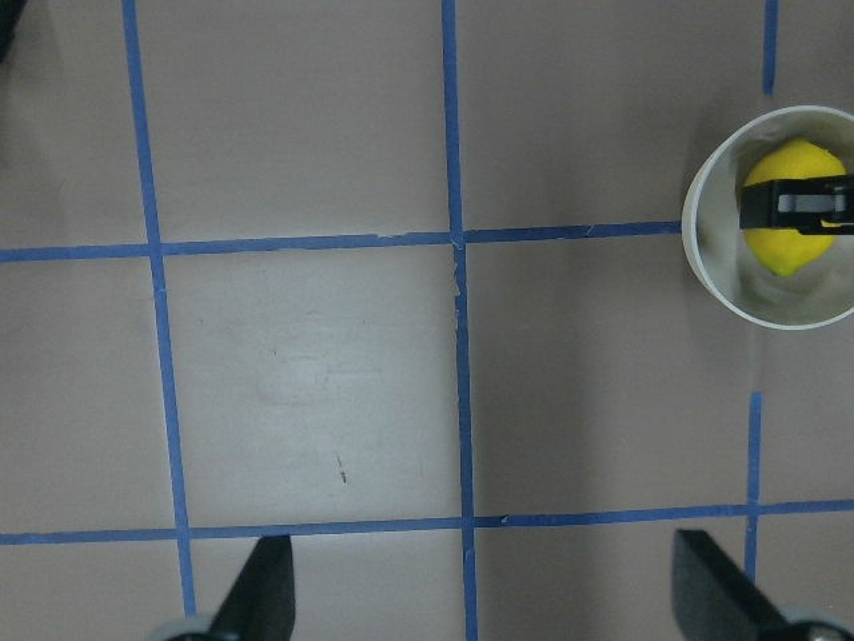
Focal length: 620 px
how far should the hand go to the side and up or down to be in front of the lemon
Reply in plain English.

In the wrist camera view, aligning the jaws with the lemon takes a move of 23.4 cm right and 7.7 cm up.

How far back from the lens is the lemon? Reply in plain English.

Relative to the camera, the lemon sits at a depth of 43.4 cm.

